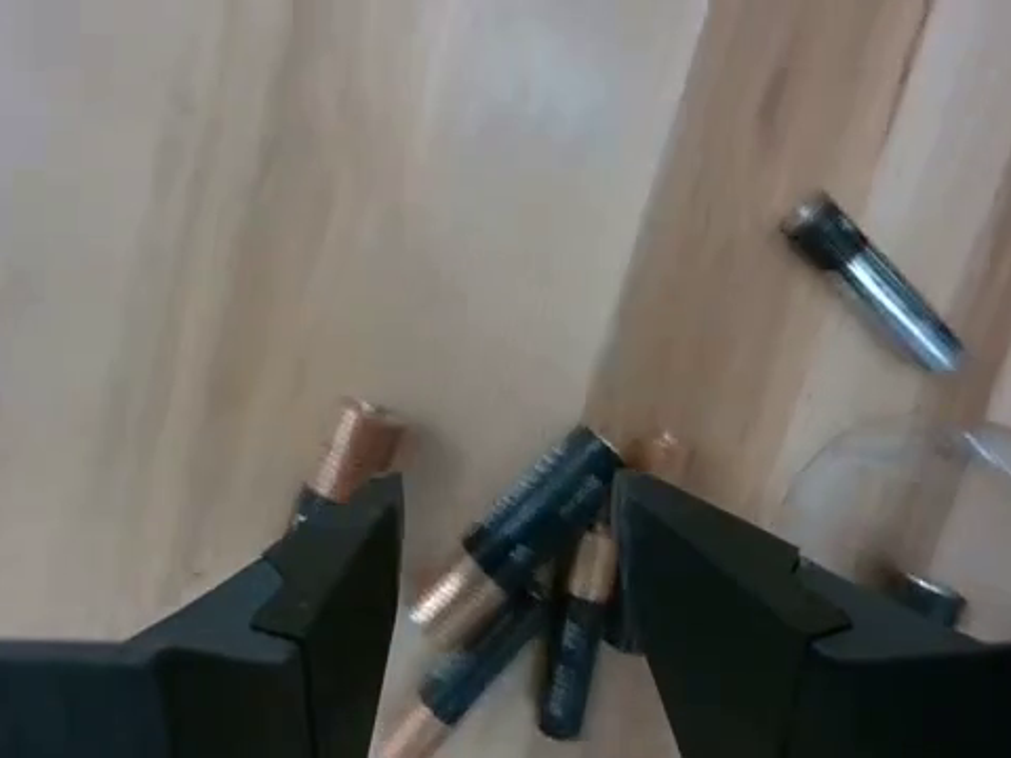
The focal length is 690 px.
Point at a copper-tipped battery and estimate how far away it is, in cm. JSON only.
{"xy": [546, 508], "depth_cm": 12.5}
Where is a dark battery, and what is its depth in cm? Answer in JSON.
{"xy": [573, 641], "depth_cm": 13.1}
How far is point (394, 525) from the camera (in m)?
0.092
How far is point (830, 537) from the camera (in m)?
0.142
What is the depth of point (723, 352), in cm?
13.3
